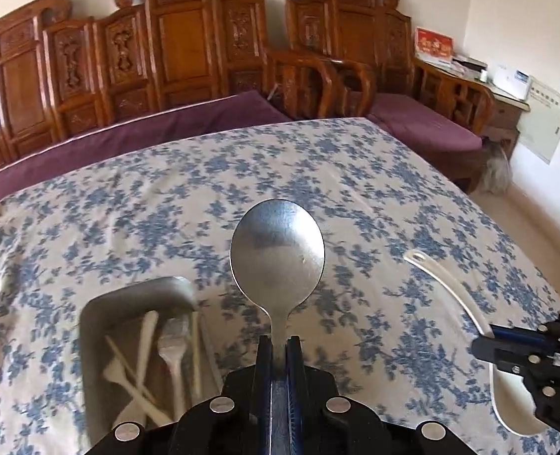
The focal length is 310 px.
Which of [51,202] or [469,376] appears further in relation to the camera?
[51,202]

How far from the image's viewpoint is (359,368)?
275mm

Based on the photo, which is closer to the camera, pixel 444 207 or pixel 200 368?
pixel 200 368

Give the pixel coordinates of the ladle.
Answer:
(449,279)

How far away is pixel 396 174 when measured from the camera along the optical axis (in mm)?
563

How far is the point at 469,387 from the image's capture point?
25.2 cm

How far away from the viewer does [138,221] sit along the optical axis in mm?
434

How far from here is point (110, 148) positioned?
88.4 centimetres

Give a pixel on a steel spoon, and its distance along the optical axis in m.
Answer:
(278, 249), 0.139 m

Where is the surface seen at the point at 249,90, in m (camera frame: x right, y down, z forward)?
(-0.131, -0.601, 1.239)

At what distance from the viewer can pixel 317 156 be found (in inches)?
23.32

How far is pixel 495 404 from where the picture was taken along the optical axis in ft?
0.491

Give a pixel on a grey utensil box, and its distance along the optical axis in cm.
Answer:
[101, 309], 26.8 cm

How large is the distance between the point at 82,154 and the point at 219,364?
94.6 centimetres

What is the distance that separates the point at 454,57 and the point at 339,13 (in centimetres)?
78.8

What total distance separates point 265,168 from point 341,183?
0.453 ft

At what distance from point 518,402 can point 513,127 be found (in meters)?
1.825

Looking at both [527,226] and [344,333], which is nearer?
[344,333]

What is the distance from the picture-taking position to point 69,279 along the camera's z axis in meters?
0.338

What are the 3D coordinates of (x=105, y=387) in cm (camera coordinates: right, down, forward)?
(-17.3, 15.1, 23.4)
